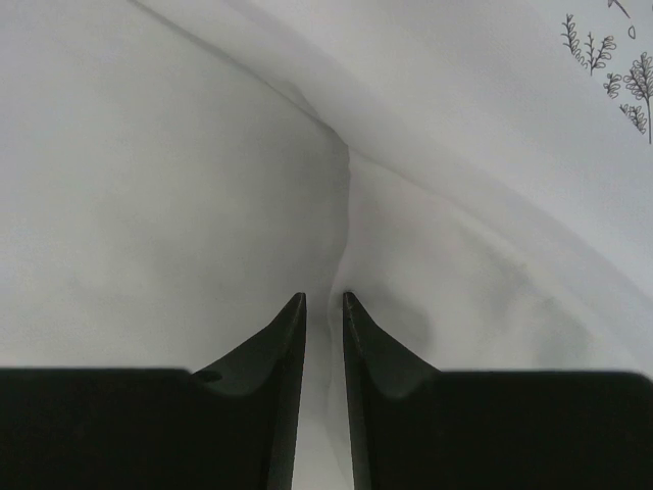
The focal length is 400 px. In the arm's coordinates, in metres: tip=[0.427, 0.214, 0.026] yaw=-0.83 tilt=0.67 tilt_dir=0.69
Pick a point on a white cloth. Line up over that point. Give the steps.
White cloth: pixel (170, 191)
Spot straight below the gripper: (322, 293)
Gap right in the image ≈ -0.056 m
Gap up in the image ≈ 0.040 m
Image right, in the arm's axes = (cos(yaw), sin(yaw)) = (cos(-0.83), sin(-0.83)) = (0.675, -0.738)
Image up, in the arm's axes = (-sin(yaw), cos(yaw)) = (0.738, 0.675)
Move = gap right × image right + gap up × image up = -0.056 × (0.675, -0.738) + 0.040 × (0.738, 0.675) = (-0.008, 0.068) m
Goal = tip + move = (0.427, 0.214) + (-0.008, 0.068) = (0.419, 0.282) m
Length of the move = √((-0.008)² + 0.068²) = 0.068 m
Lined up before moving (within 0.02 m)? 0.068 ≥ 0.02, so no
